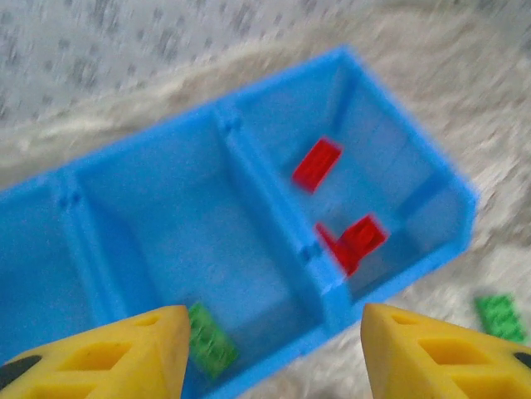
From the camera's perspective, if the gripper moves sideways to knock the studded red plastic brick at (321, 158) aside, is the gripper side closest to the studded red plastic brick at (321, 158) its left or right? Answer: right
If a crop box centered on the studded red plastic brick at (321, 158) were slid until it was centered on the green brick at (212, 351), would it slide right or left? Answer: left
